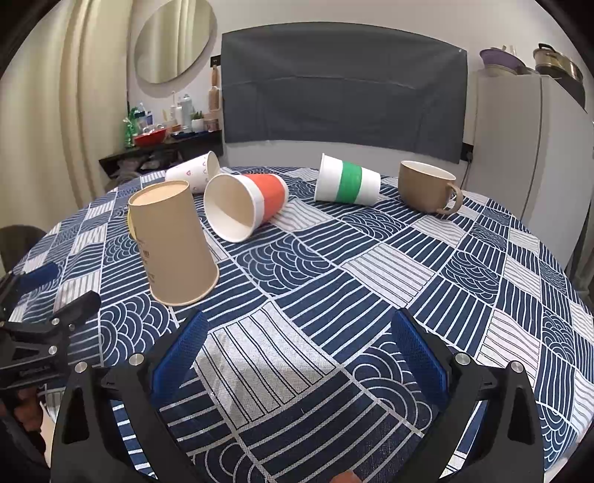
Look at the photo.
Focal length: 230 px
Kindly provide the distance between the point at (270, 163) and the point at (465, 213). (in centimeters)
The distance is about 91.5cm.
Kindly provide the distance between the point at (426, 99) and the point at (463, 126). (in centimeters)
The distance is about 22.8cm.
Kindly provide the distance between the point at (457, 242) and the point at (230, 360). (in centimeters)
The distance is about 30.4cm.
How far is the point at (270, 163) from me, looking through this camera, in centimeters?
It's about 106.2cm away.
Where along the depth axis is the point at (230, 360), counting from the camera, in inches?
5.2in.
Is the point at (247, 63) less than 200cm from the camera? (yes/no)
Yes.
